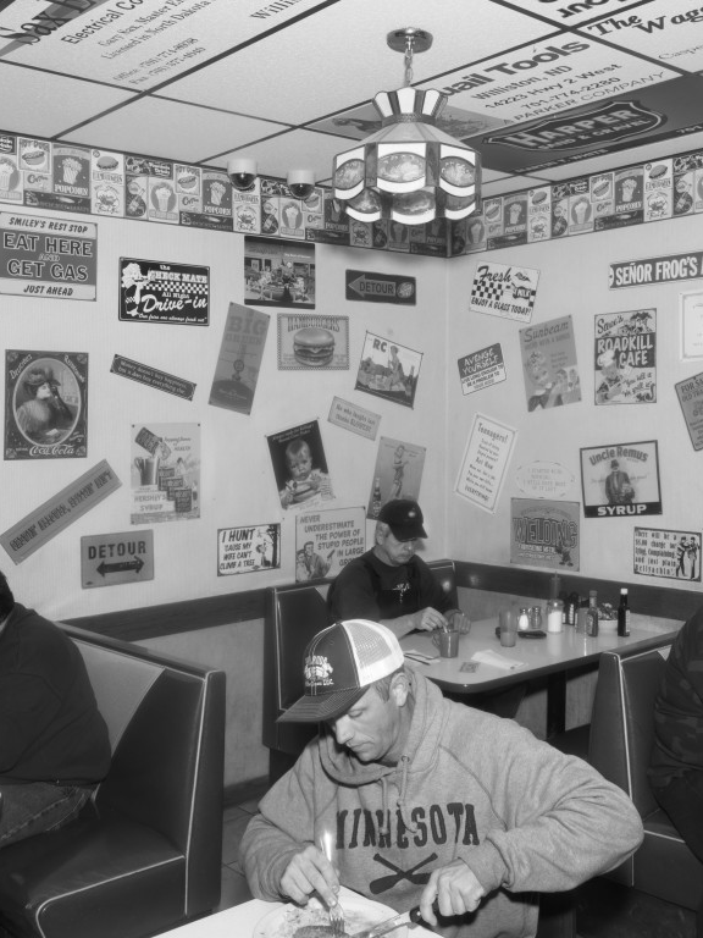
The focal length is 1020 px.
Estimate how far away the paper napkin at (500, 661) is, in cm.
371.7
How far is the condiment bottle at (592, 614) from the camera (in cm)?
427.3
